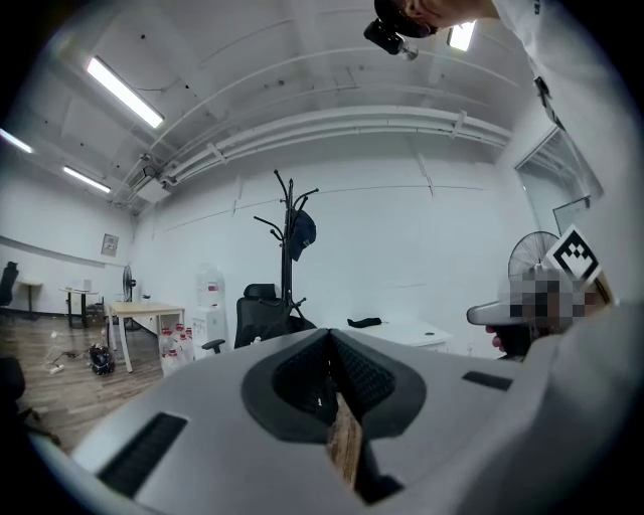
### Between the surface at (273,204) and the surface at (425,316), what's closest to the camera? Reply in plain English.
Comparing the surface at (273,204) and the surface at (425,316), the smaller distance from the camera belongs to the surface at (425,316).

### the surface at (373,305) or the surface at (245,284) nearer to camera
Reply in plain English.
Between the surface at (373,305) and the surface at (245,284), the one closer to the camera is the surface at (373,305).

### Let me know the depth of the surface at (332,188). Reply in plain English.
The surface at (332,188) appears at a camera distance of 1.62 metres.

